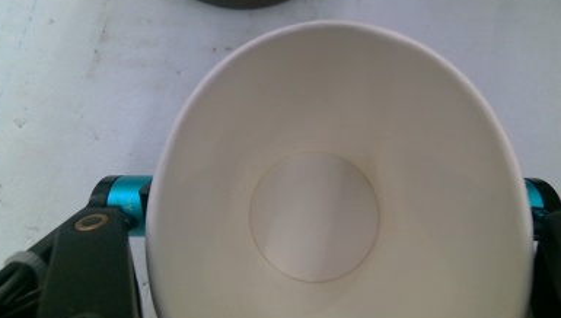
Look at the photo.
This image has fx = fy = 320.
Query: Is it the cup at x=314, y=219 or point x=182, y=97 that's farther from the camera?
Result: point x=182, y=97
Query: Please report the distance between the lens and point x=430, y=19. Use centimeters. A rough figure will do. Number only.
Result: 15
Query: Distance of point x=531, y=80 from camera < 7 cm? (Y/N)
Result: N.
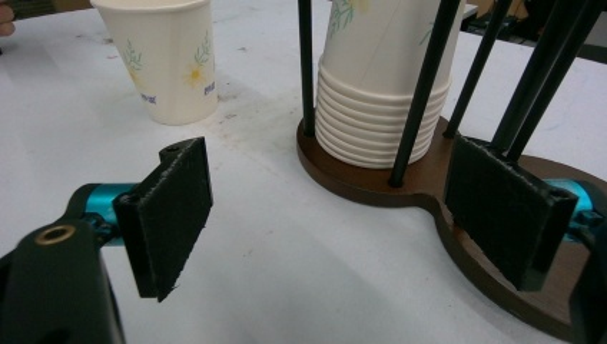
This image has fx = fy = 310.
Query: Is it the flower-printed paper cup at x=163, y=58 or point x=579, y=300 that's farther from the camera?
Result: flower-printed paper cup at x=163, y=58
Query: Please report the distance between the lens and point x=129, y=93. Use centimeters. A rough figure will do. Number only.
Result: 26
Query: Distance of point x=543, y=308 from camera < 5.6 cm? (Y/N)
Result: N.
